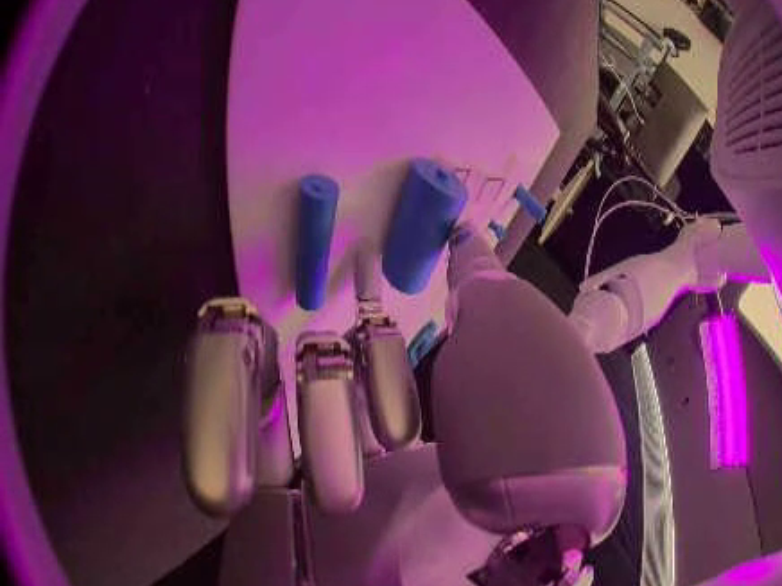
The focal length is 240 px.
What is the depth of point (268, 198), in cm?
7.2
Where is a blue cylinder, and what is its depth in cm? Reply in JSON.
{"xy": [424, 224], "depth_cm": 12.2}
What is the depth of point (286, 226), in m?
0.085
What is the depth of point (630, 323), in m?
0.319
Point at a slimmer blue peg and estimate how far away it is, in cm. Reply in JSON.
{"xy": [316, 239], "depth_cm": 8.2}
